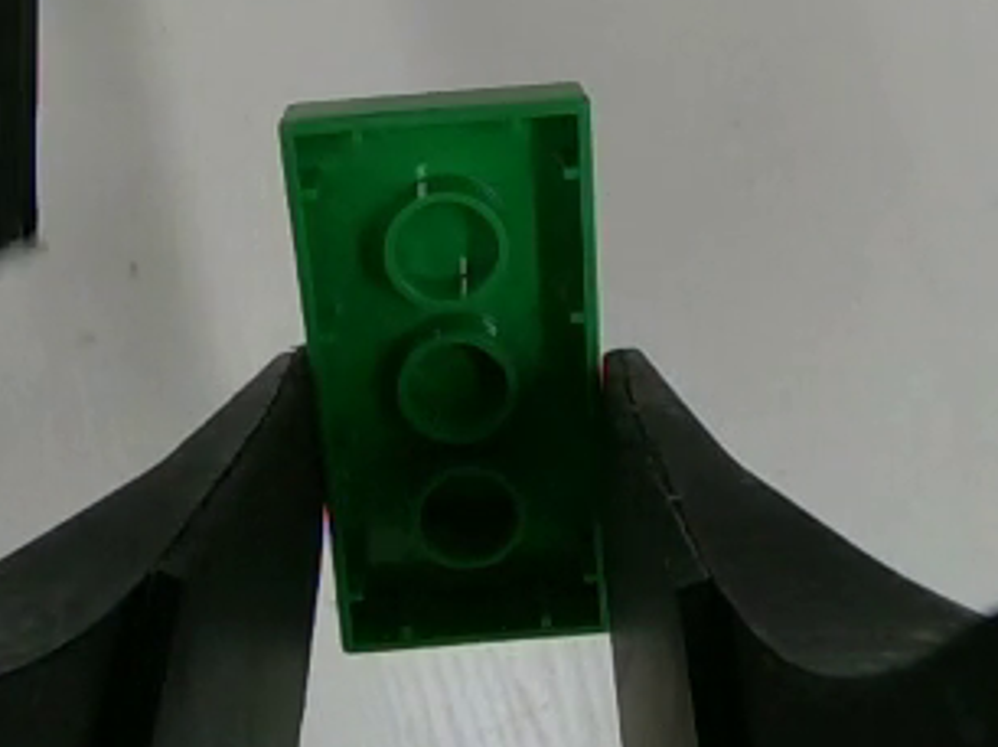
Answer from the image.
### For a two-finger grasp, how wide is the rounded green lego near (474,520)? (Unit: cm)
1.1 cm

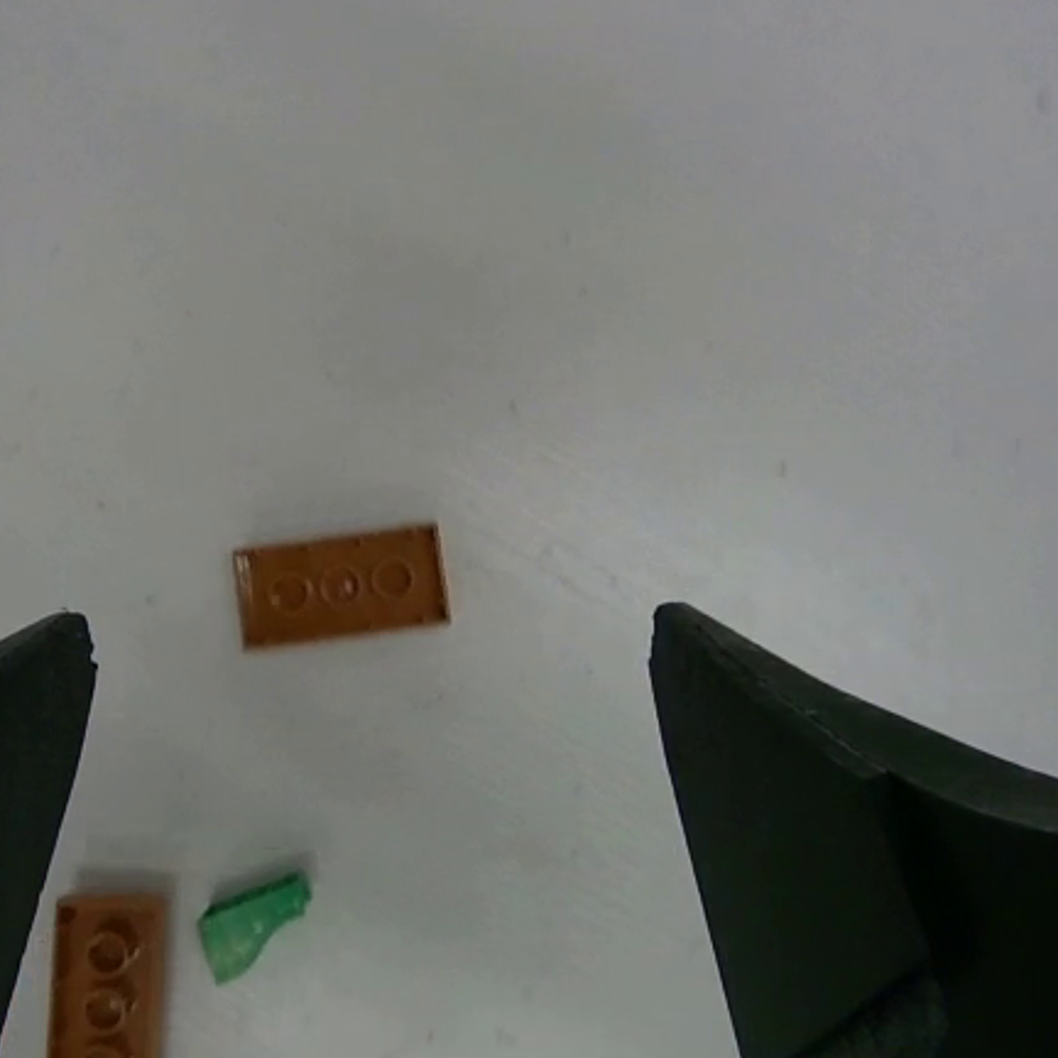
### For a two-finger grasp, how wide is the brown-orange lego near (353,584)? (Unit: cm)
3.0 cm

